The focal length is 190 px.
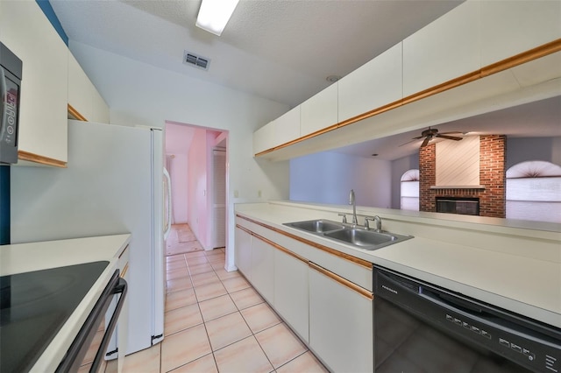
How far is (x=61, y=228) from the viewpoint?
129cm

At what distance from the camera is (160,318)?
60.9 inches

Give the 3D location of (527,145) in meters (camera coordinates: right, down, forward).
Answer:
(5.46, -0.90, 4.22)

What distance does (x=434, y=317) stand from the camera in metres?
0.74

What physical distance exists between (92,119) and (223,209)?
2.56m

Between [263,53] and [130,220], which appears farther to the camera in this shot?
[263,53]

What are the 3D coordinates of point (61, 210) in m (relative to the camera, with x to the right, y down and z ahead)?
(-1.48, 0.16, 1.29)

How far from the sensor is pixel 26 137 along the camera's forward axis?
886 millimetres

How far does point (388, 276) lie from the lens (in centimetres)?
89

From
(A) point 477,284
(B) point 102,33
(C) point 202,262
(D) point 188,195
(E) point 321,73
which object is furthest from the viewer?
(D) point 188,195

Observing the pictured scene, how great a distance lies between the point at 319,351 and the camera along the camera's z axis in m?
1.30

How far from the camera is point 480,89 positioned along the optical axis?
3.39 ft

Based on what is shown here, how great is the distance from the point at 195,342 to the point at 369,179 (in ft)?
22.0

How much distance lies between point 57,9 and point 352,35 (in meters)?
2.57

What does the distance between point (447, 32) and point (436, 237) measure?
1149mm

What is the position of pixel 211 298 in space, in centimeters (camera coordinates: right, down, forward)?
(-78, 127, 218)

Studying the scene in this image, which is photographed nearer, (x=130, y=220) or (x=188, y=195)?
(x=130, y=220)

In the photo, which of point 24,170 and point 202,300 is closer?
point 24,170

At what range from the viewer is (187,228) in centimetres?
619

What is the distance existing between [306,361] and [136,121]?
2.97 m

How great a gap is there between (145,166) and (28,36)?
83 centimetres

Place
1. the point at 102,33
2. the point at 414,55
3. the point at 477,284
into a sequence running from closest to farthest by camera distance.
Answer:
the point at 477,284 → the point at 414,55 → the point at 102,33

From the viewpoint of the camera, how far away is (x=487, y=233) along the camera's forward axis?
100cm
